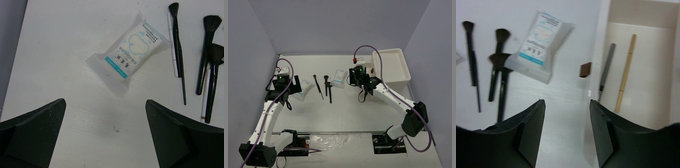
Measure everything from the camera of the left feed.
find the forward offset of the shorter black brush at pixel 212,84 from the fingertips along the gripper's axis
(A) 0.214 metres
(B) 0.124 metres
(B)
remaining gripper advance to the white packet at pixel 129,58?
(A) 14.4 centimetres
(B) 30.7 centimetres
(A)
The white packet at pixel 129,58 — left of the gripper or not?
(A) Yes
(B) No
(B)
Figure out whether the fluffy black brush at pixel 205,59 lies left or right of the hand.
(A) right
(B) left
(A)
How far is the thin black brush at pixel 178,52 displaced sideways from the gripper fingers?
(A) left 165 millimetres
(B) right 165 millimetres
(B)
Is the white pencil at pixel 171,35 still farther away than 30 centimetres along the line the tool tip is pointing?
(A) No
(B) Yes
(A)
